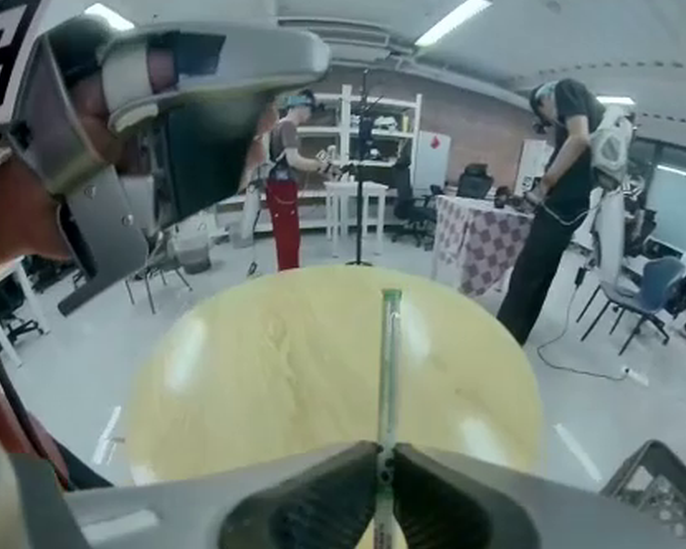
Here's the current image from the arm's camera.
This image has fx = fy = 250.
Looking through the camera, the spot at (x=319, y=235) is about 3.6 m away.
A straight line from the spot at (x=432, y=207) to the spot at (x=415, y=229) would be 0.4 m long.
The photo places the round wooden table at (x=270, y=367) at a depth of 0.3 m.
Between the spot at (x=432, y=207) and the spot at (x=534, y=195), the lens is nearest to the spot at (x=534, y=195).
